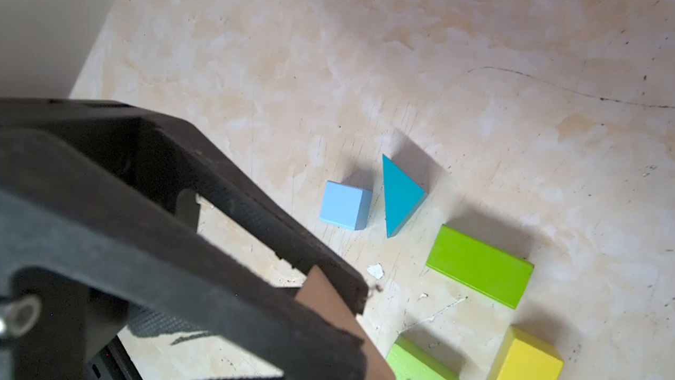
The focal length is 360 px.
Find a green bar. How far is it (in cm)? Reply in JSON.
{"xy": [463, 259], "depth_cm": 23.7}
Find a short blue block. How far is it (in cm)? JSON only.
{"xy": [347, 201], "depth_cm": 26.7}
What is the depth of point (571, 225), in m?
0.241
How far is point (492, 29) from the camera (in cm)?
26.2
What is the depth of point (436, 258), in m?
0.243
